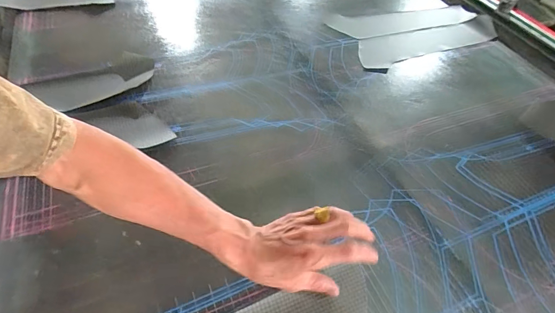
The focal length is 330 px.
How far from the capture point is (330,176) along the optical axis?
51.2 cm

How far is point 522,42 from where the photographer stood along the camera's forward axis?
76.0cm

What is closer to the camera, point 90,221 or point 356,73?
point 90,221

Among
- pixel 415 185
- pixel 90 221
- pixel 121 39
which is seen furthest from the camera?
pixel 121 39

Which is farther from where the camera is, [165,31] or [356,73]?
[165,31]

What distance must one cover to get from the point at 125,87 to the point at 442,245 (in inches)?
22.51

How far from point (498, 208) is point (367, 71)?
343mm

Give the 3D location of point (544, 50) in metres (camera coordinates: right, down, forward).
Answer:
(0.613, -0.244, 0.737)

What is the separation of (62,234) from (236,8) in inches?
24.19

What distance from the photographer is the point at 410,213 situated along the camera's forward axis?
0.480m

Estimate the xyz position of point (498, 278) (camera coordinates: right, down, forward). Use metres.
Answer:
(0.286, 0.157, 0.433)

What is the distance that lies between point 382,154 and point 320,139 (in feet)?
0.343

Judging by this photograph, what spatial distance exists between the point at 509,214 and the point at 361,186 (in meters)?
0.220

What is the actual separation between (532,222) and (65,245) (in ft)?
2.083

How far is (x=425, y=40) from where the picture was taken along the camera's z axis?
0.744m

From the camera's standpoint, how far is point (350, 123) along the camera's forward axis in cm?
58.6

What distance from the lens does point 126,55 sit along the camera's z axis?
0.637m

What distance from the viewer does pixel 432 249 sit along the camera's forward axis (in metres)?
0.451

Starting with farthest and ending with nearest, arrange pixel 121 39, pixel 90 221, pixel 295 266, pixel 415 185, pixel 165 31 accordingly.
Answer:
pixel 165 31, pixel 121 39, pixel 415 185, pixel 90 221, pixel 295 266

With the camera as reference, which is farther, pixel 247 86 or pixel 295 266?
pixel 247 86

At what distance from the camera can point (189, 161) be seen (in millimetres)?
508

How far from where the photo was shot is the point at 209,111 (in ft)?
1.926

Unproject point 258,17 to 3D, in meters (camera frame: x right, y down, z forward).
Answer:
(-0.044, -0.332, 0.784)
